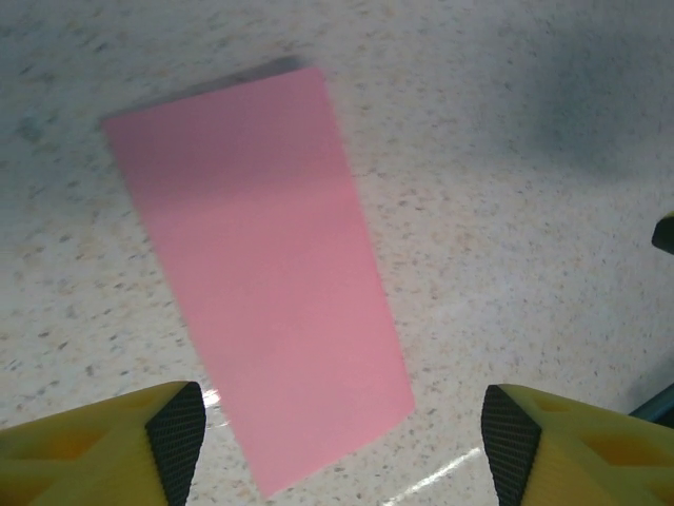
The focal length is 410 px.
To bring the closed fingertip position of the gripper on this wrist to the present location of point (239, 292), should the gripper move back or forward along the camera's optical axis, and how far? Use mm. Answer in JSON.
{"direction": "forward", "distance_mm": 97}

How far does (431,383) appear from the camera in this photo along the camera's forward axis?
0.252m

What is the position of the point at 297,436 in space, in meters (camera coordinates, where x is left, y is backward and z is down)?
(0.020, -0.212, 0.096)

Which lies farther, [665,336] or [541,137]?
[665,336]

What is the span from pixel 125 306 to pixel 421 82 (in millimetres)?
187

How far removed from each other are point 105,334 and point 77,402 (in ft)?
0.094

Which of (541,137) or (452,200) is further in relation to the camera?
(541,137)

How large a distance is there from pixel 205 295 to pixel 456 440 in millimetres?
191

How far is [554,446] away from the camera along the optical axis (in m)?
0.064

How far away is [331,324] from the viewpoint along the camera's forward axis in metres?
0.215

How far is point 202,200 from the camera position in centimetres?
17.9

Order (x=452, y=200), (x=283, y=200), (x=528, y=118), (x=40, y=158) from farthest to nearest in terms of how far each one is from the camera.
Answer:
1. (x=528, y=118)
2. (x=452, y=200)
3. (x=283, y=200)
4. (x=40, y=158)

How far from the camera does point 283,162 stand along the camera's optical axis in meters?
0.194

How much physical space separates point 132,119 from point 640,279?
40.8 cm

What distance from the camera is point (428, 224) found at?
239mm

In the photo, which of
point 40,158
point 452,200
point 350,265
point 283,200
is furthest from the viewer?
point 452,200

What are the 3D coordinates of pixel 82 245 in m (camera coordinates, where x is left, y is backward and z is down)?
(0.099, -0.159, -0.003)

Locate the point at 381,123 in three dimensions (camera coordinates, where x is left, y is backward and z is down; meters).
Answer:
(-0.024, -0.217, -0.068)

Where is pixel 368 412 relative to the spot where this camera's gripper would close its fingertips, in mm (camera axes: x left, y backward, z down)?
(-16, -138, 56)

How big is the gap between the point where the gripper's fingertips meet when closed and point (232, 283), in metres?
0.109

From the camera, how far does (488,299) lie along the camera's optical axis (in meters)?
0.269

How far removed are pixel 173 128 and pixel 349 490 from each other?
8.28 inches

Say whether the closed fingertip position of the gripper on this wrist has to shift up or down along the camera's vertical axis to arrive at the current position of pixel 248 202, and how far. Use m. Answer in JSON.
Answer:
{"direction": "up", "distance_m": 0.057}

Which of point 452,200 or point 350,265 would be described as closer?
point 350,265

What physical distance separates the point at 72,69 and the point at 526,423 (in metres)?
0.184

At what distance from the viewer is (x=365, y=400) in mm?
230

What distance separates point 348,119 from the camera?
208 mm
